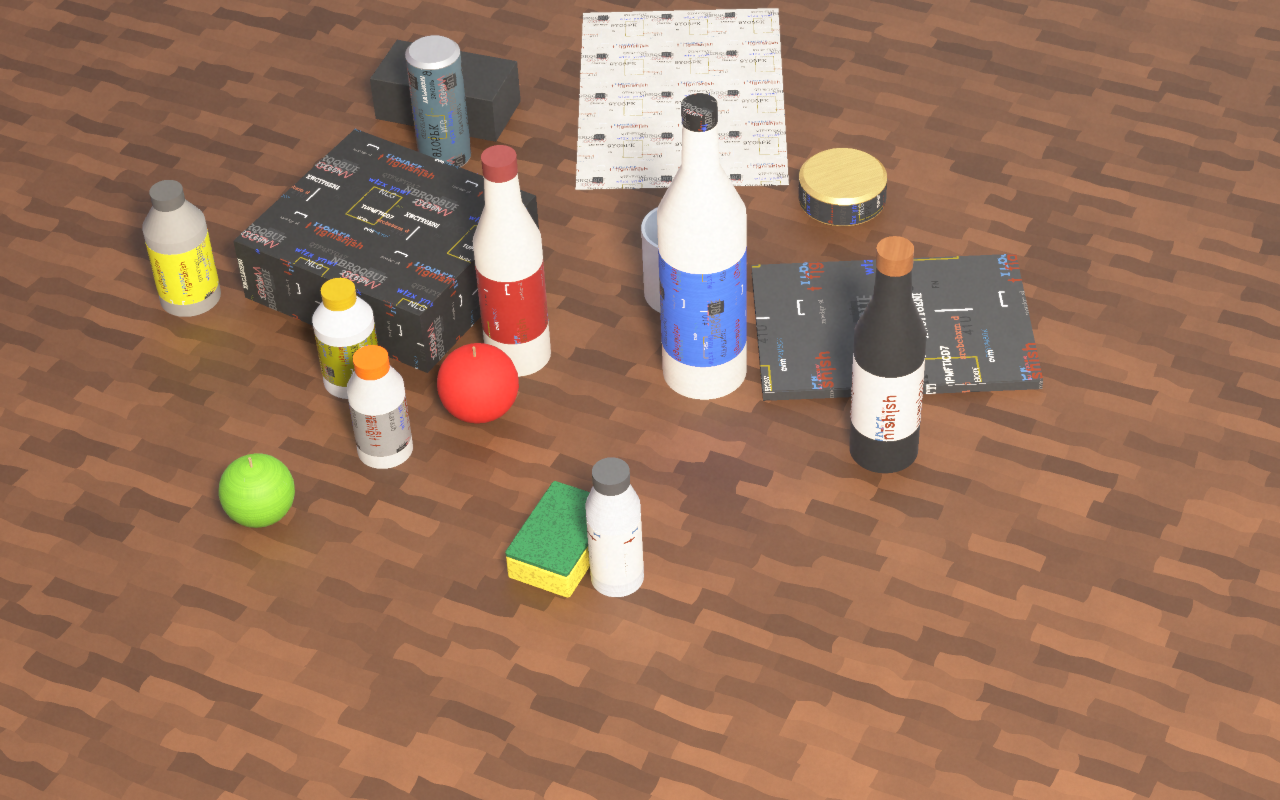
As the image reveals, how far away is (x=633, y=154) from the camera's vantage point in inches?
90.89

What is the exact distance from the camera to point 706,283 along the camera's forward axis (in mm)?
1961

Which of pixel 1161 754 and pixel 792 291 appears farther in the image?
pixel 792 291

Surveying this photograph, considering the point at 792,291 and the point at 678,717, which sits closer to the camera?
the point at 678,717

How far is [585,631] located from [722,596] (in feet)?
0.385

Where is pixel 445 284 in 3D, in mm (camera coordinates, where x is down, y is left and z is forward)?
(-104, 175, 2072)

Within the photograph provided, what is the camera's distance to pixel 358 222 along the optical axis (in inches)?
84.13

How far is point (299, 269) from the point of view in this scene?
2098 mm

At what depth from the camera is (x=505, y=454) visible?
2.019 metres

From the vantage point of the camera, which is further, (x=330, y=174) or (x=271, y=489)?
(x=330, y=174)

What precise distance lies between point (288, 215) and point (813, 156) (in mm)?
510

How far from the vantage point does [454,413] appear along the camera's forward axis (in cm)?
202.2

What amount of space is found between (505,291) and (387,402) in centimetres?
14.8

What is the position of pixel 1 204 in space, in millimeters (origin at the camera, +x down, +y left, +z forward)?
(-194, 634, 2287)

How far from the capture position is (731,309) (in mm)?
1994

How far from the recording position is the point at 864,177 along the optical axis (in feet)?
7.271

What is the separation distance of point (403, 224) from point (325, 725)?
52.6 cm

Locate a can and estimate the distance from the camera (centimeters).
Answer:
(438, 99), 223.1 centimeters

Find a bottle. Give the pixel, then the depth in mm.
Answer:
(888, 366), 1897 mm
